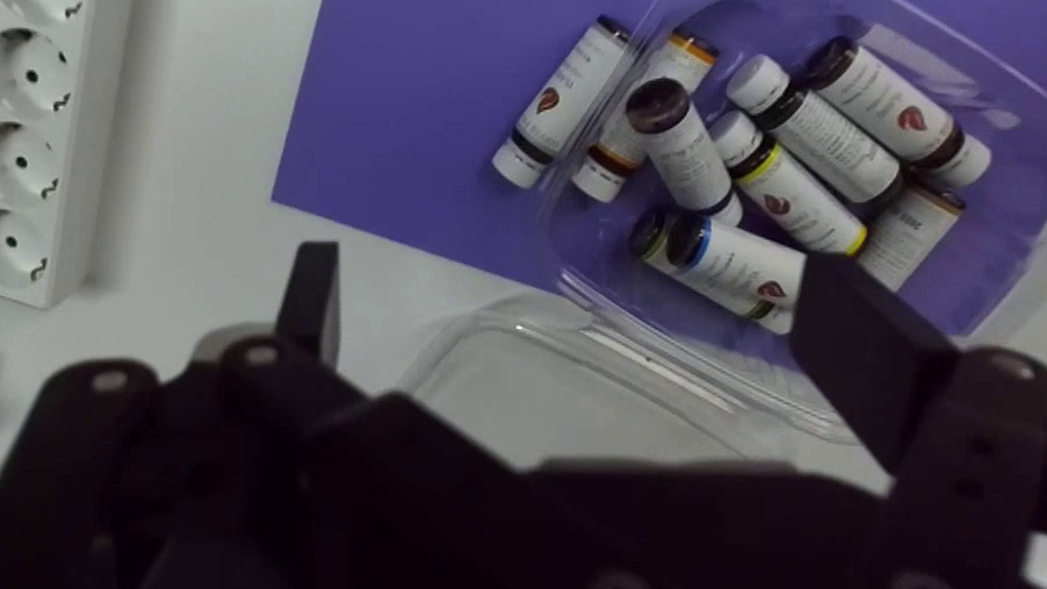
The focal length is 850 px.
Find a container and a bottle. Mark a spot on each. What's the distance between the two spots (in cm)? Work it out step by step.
Container: at (762, 15), depth ≈ 35.4 cm
Bottle: at (844, 157), depth ≈ 34.7 cm
Offset in the image plane ≈ 6.7 cm
Depth offset = 35.4 - 34.7 = 0.7 cm
Straight-line distance = √(offset in the image plane² + depth offset²) = √(6.7² + 0.7²) = 6.7 cm
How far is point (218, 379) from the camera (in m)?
0.112
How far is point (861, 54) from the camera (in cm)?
33.8
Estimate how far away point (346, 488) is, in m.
0.090
